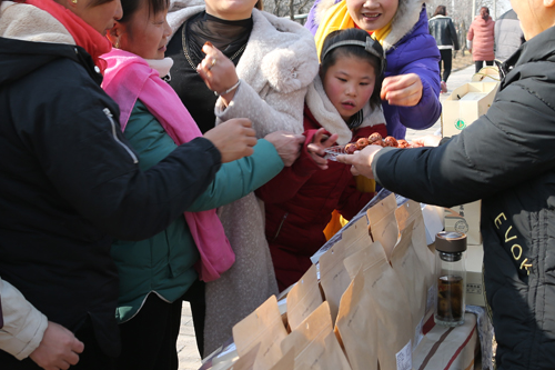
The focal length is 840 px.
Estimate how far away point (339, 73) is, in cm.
212.3
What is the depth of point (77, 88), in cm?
142.9
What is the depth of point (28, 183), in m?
1.48
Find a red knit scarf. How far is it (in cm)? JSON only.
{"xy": [67, 20], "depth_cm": 152.1}
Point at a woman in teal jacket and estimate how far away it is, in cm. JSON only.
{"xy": [185, 233], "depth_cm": 181.2}
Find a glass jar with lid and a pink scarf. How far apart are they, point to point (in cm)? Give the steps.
Glass jar with lid: at (451, 279), depth: about 188.2 cm
Pink scarf: at (181, 131), depth: about 175.3 cm
Difference across the image: about 68.1 cm
Depth difference = 188.2 - 175.3 = 12.9 cm
Straight-line distance = sqrt(difference across the image^2 + depth difference^2) = sqrt(68.1^2 + 12.9^2) = 69.3 cm
